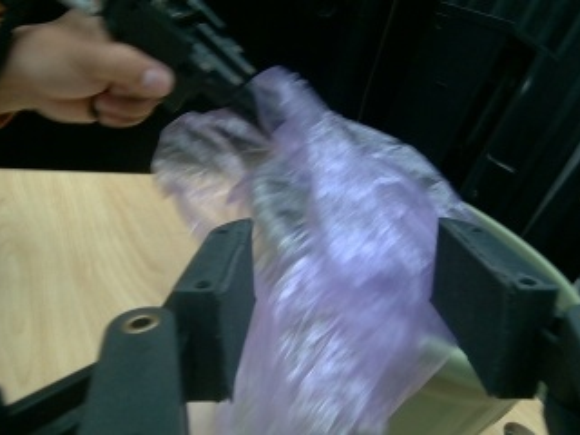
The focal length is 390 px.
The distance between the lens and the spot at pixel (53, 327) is 13.1 in.
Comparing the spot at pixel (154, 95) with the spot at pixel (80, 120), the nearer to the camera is the spot at pixel (154, 95).
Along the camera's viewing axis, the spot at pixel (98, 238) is 17.5 in out.
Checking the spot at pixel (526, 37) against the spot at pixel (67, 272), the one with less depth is the spot at pixel (67, 272).
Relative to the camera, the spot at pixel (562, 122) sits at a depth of 70.3 in.
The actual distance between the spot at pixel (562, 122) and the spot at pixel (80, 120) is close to 83.1 in.
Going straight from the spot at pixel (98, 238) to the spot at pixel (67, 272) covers 2.5 in.
